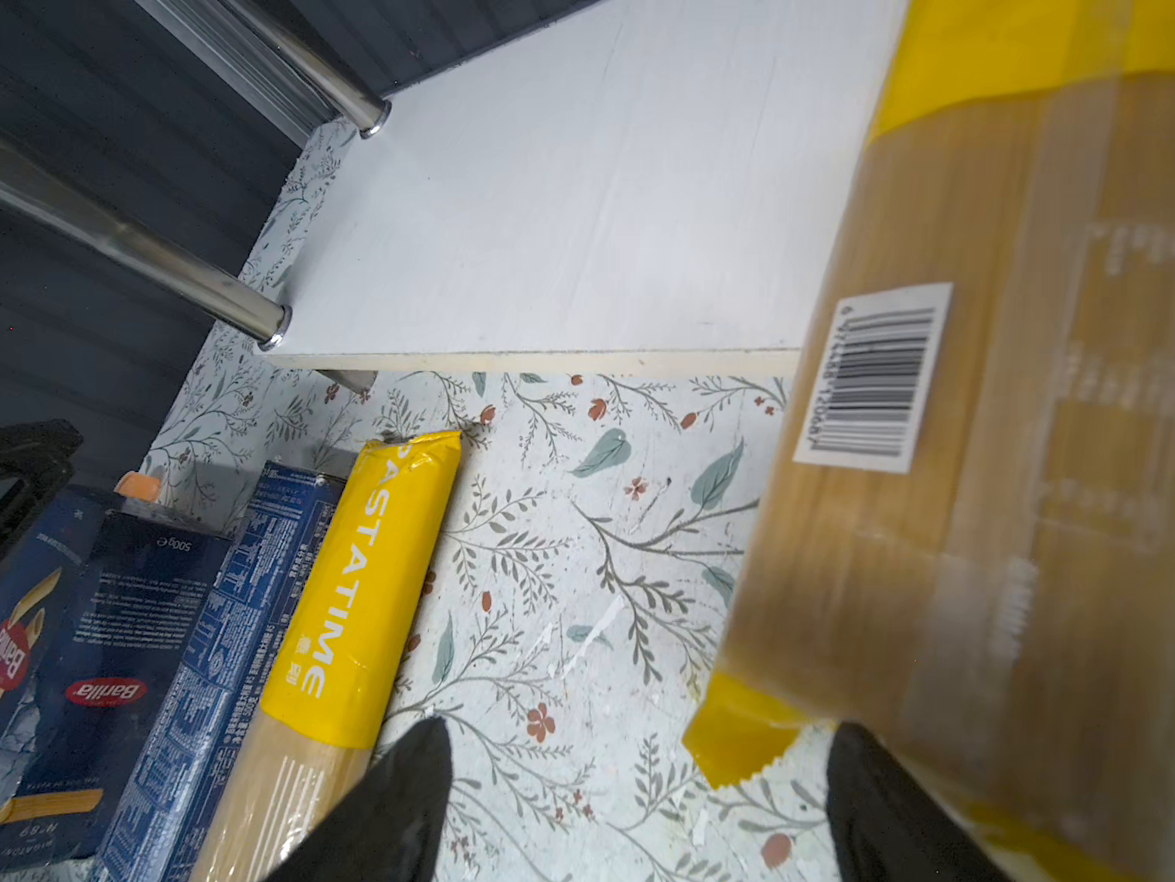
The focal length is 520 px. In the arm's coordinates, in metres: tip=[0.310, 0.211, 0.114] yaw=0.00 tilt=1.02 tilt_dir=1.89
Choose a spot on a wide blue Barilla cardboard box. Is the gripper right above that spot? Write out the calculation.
Wide blue Barilla cardboard box: pixel (43, 658)
Going straight down, the gripper lands at: (781, 751)
Gap right in the image ≈ -0.407 m
Gap up in the image ≈ 0.039 m
Image right, in the arm's axes = (cos(yaw), sin(yaw)) = (cos(0.00), sin(0.00)) = (1.000, 0.000)
Image up, in the arm's axes = (-sin(yaw), cos(yaw)) = (0.000, 1.000)
Move = gap right × image right + gap up × image up = -0.407 × (1.000, 0.000) + 0.039 × (0.000, 1.000) = (-0.407, 0.039) m
Goal = tip + move = (0.310, 0.211) + (-0.407, 0.039) = (-0.097, 0.250) m
Distance to move = √((-0.407)² + 0.039²) = 0.409 m
Lined up (within 0.02 m)? 0.409 ≥ 0.02, so no
